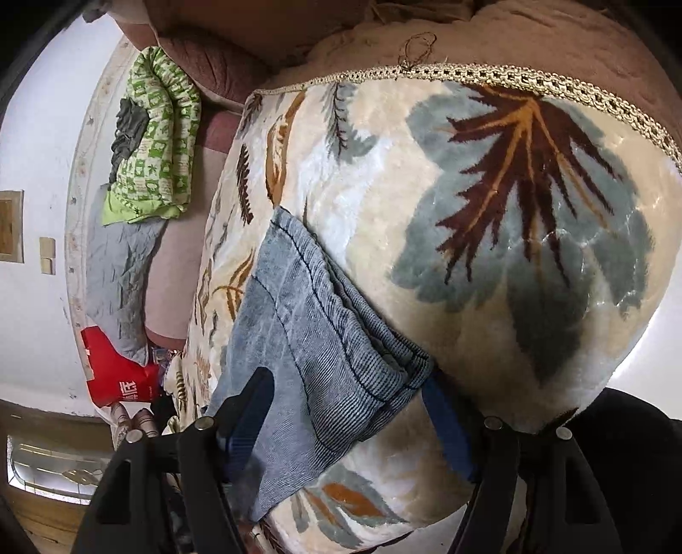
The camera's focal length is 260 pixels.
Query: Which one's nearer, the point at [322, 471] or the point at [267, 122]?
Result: point at [322, 471]
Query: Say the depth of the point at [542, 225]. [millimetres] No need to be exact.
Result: 74
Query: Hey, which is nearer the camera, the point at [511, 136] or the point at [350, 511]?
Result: point at [511, 136]
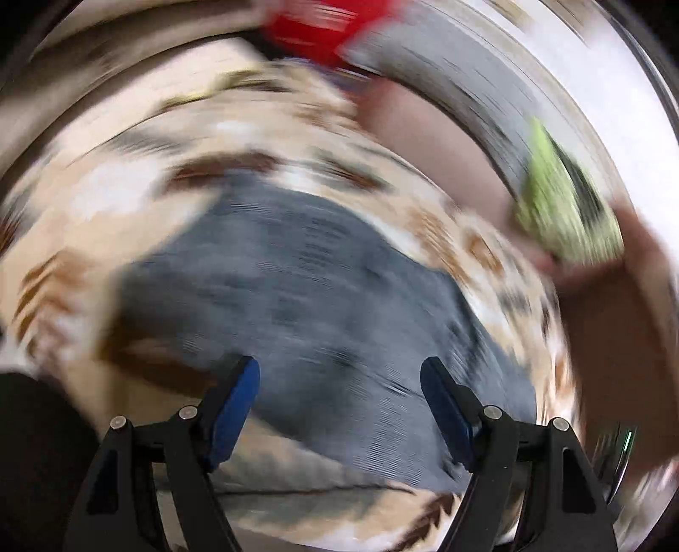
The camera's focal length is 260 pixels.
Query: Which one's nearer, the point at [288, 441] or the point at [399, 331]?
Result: point at [288, 441]
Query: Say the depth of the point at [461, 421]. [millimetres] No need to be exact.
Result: 67
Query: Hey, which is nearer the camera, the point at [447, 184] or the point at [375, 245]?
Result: point at [375, 245]
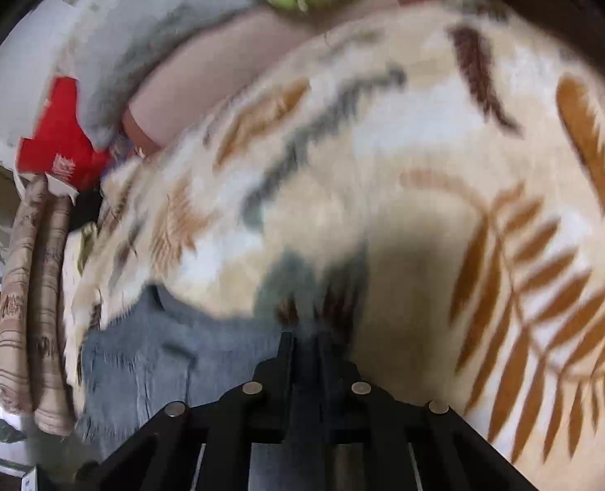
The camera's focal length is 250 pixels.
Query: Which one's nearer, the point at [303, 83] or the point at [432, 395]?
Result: point at [432, 395]
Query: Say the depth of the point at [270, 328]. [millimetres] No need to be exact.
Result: 153
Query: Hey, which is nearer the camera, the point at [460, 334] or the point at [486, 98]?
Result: point at [460, 334]
